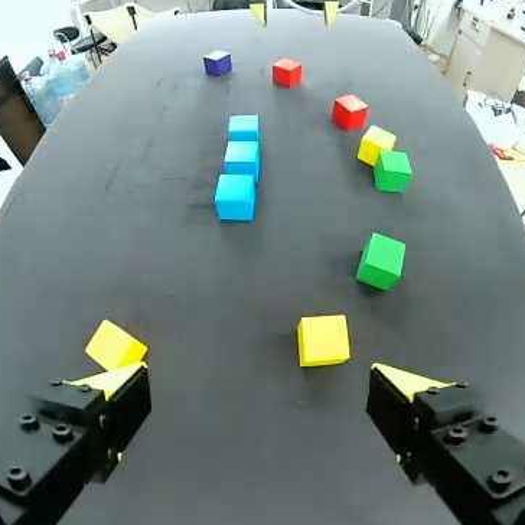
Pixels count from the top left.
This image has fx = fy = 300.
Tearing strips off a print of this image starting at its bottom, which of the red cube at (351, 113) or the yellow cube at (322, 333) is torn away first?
The yellow cube
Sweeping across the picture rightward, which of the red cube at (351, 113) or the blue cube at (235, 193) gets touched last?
The red cube
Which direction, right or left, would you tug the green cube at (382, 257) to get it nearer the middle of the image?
Left
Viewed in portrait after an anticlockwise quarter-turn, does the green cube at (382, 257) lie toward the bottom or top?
Top
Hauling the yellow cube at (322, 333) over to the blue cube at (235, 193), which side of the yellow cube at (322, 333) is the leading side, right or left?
Left
